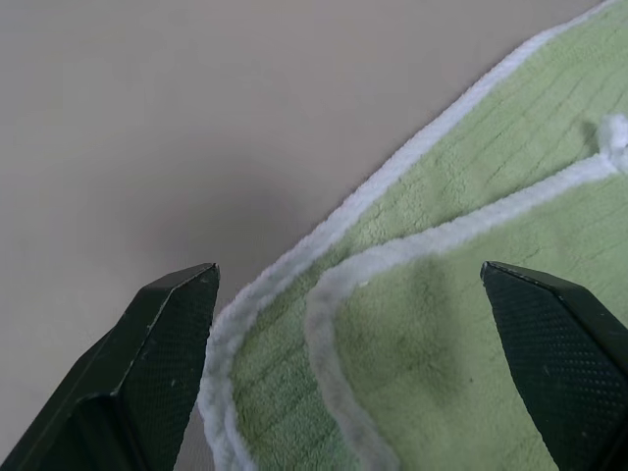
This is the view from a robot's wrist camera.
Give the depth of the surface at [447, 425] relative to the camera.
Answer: 4.6in
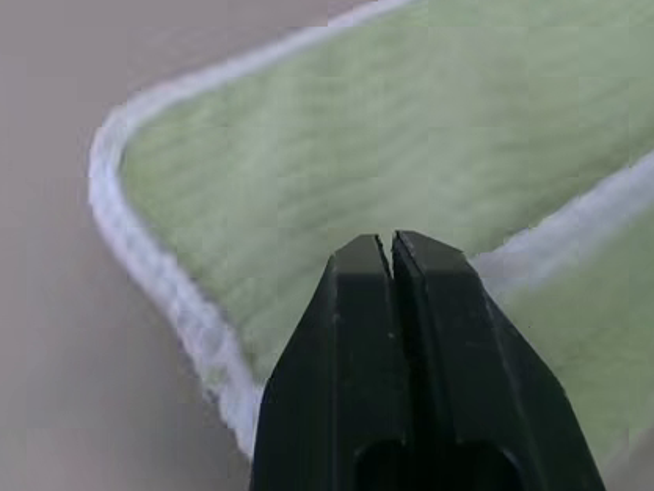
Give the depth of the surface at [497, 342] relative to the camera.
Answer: 2.6in
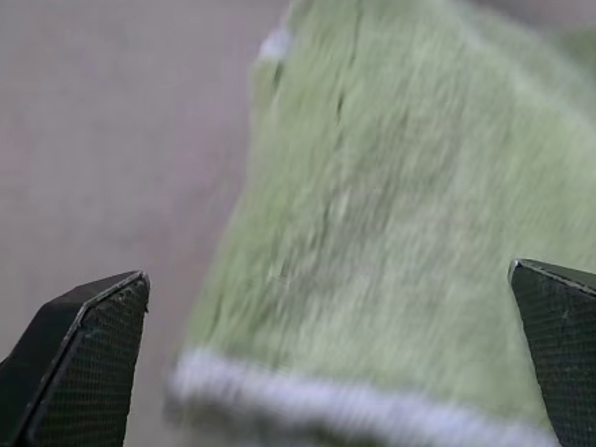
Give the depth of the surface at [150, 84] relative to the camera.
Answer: 6.4in
